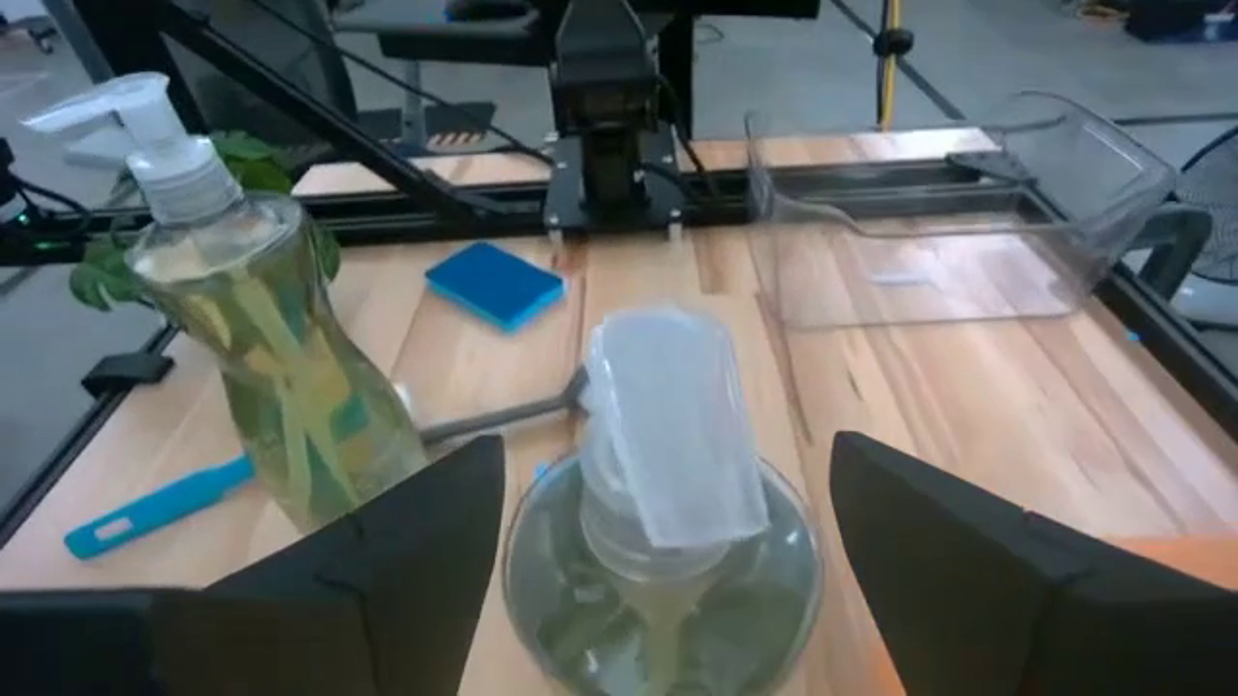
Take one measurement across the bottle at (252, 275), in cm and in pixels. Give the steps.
Physical span ≈ 5.8 cm
Edge pixels: (181, 322), (313, 235)
Apparent span = √((313 − 181)² + (322 − 235)²) = 158 px
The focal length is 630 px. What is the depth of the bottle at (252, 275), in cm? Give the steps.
Depth = focal length × physical span / apparent span = 630 × 5.8 / 158 = 23.1 cm
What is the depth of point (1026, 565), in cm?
6.3
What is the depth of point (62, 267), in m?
0.612
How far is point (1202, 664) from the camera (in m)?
0.047
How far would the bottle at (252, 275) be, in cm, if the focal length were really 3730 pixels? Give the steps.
Depth = focal length × physical span / apparent span = 3730 × 5.8 / 158 = 136.9 cm
